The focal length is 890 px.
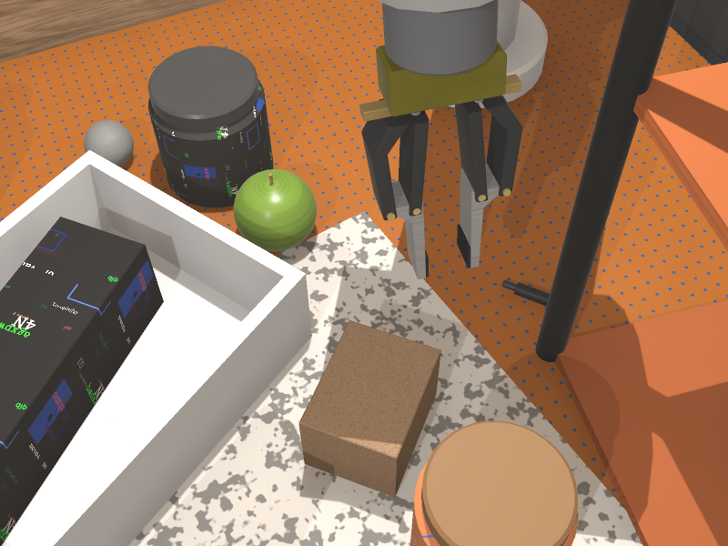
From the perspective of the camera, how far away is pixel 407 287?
2.195 ft

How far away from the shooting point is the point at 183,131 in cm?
65.3

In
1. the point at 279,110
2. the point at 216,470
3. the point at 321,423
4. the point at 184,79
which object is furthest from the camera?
the point at 279,110

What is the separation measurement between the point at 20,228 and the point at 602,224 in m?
0.390

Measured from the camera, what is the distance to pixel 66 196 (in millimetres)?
642

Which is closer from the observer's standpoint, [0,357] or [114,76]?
[0,357]

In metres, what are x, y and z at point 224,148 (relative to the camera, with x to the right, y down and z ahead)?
(-0.104, -0.093, 0.664)

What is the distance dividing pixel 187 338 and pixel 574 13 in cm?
50.4

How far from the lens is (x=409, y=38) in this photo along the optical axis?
42.1 centimetres

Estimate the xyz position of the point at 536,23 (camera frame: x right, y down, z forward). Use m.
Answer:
(0.156, -0.226, 0.804)

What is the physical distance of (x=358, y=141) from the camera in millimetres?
764

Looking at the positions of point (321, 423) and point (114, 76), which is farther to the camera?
point (114, 76)

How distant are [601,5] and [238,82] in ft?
1.343

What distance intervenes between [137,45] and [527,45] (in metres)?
0.364

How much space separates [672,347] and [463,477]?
0.834ft

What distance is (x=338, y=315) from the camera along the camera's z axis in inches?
25.75

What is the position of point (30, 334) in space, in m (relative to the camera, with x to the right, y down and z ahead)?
(-0.210, 0.039, 0.561)

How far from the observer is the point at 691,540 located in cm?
54.1

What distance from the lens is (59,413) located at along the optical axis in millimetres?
566

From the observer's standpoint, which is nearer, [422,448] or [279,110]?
[422,448]

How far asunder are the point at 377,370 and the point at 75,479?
0.208m

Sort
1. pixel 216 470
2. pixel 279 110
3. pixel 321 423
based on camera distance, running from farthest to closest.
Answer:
pixel 279 110 → pixel 216 470 → pixel 321 423

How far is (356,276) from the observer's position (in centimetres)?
67.6
